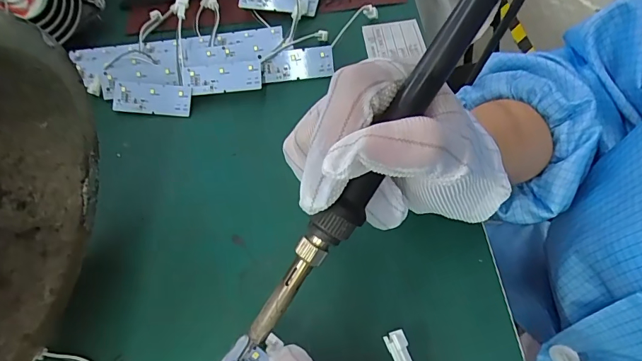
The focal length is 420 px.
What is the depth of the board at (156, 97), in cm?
34.1
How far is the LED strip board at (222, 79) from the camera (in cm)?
33.8
